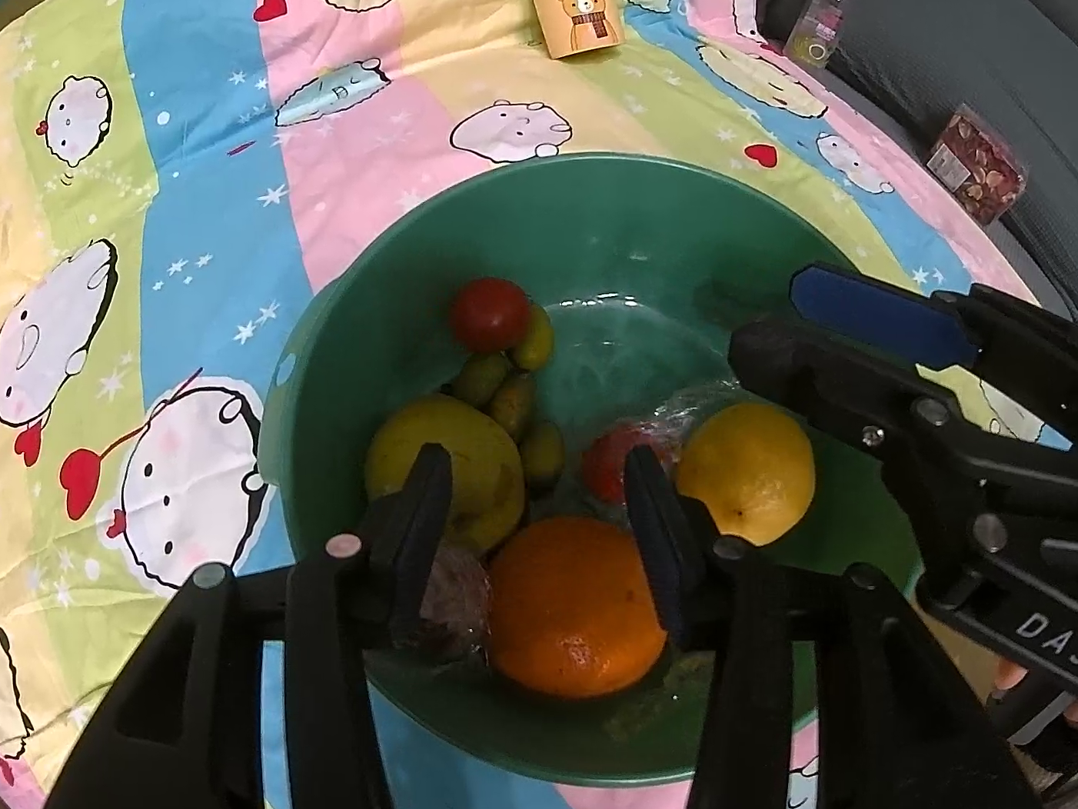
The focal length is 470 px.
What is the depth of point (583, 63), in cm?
36.2
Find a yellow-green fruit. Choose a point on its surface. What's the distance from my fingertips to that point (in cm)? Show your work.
Where the fingertips would meet: pixel (543, 461), depth ≈ 13.1 cm
Yellow-green fruit: pixel (535, 347), depth ≈ 19.8 cm
Forward = object depth - fingertip depth = 19.8 - 13.1 = 6.7 cm
Right of the fingertips ≈ -0.3 cm
Down from the fingertips ≈ -3.1 cm
Distance = √(forward² + right² + down²) = √(6.7² + (-0.3)² + (-3.1)²) = 7.4 cm
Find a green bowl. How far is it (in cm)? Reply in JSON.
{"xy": [647, 257], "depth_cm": 20.5}
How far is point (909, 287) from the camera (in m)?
0.266
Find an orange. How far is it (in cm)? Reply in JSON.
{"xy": [573, 621], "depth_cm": 11.5}
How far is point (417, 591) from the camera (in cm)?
8.0
